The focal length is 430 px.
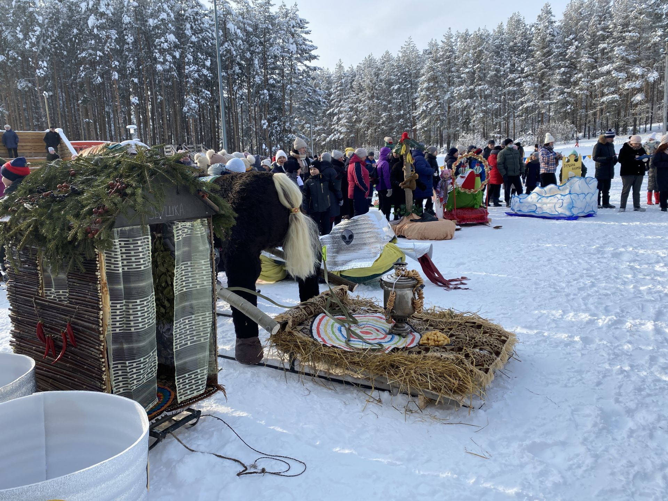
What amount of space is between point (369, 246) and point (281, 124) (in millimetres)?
29255

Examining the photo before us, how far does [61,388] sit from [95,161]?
1.34 meters

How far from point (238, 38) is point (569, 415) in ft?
108

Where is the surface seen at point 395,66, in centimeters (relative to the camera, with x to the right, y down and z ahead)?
(759, -2259, 5300)

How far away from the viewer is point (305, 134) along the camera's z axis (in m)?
55.8

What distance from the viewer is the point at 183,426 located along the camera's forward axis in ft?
8.96

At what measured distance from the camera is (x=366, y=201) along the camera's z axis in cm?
970

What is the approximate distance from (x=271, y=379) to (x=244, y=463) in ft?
3.24

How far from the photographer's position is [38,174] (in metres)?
2.57

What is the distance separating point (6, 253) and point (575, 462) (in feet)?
11.1

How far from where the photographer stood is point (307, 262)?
381 centimetres

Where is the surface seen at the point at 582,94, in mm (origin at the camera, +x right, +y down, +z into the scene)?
(24254, -15212, 42156)

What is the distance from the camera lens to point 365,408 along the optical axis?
2.88m

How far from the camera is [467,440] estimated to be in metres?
2.51

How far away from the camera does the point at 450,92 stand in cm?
4856

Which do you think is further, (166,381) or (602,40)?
(602,40)

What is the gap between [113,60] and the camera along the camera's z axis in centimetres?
2845

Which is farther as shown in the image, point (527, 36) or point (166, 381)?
point (527, 36)

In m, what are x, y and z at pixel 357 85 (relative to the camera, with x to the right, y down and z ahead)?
(3.09, -21.33, 55.88)

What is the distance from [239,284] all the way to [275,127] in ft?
102

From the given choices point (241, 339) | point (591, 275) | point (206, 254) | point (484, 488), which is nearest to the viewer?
point (484, 488)

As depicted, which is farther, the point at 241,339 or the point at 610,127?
the point at 610,127

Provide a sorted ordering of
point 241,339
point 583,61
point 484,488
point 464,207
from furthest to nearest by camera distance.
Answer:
point 583,61 > point 464,207 > point 241,339 > point 484,488
